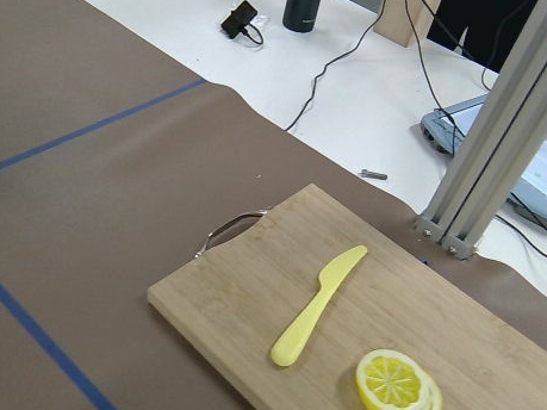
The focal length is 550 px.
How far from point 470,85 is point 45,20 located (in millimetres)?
822

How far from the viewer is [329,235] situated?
0.579m

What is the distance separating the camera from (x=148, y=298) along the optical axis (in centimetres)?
49.2

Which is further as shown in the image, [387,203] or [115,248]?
[387,203]

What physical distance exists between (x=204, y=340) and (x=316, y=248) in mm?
159

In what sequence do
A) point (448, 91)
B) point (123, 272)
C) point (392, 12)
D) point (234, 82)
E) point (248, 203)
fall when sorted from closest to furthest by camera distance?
point (123, 272) < point (248, 203) < point (234, 82) < point (448, 91) < point (392, 12)

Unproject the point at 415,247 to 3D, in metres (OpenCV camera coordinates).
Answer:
(0.155, 0.046, 0.605)

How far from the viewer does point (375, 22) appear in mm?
1242

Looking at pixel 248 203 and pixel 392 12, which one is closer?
pixel 248 203

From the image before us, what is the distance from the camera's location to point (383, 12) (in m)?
1.219

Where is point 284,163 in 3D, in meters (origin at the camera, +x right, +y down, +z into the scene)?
(0.013, -0.050, 0.678)

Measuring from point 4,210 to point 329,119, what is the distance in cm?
58.1

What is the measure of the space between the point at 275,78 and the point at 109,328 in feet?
2.224

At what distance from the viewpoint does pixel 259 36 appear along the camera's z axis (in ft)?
3.732

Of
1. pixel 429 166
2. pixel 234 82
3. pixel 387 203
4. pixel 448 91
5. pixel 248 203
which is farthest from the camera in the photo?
pixel 448 91

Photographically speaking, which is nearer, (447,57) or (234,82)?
(234,82)

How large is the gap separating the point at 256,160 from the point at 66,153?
8.70 inches

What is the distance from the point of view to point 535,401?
0.477m

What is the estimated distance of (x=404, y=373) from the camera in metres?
0.451

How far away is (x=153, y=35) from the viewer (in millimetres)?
1067

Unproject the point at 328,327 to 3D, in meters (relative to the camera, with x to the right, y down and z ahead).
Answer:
(0.049, 0.109, 0.493)

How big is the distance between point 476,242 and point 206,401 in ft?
1.078

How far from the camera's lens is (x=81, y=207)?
22.24 inches
